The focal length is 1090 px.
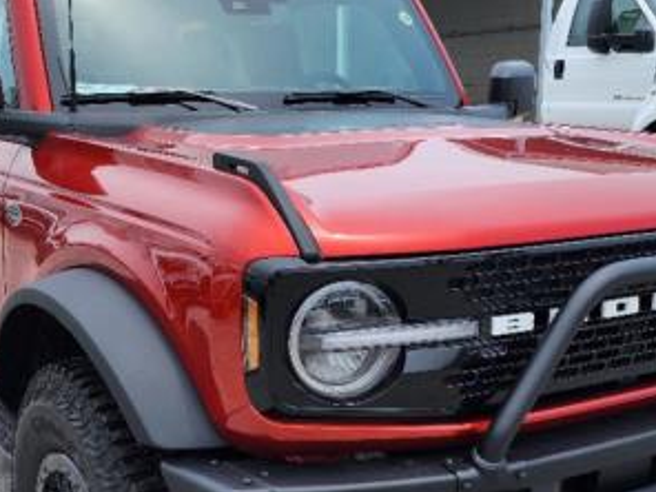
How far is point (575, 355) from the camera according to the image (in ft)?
7.29

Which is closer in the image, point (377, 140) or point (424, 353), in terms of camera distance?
point (424, 353)

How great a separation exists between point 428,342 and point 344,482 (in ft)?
1.00

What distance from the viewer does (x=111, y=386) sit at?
7.02 ft

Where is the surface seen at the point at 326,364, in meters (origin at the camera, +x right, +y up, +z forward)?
(0.00, -0.22, 2.03)

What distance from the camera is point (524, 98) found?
3932 mm

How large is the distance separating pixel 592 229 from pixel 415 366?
19.0 inches

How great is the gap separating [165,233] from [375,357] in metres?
0.50

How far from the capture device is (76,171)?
2.68m

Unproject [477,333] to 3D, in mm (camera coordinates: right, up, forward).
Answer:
(287, -169, 2088)

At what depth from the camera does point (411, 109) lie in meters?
3.47

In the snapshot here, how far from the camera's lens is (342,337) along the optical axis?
6.51ft

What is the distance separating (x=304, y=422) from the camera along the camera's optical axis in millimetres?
1998

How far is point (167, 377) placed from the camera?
209cm

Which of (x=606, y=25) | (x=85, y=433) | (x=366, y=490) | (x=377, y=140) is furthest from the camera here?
(x=606, y=25)

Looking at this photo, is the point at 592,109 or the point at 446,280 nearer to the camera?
the point at 446,280

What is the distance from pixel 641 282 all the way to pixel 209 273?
857mm

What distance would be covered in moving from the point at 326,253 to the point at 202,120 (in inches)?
44.5

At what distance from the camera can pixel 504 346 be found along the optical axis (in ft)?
6.97

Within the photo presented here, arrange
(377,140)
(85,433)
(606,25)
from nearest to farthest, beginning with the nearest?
(85,433), (377,140), (606,25)

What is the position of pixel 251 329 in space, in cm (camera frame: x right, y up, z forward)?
(-14, -15, 197)

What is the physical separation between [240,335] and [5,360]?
109 cm

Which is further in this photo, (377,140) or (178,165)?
(377,140)
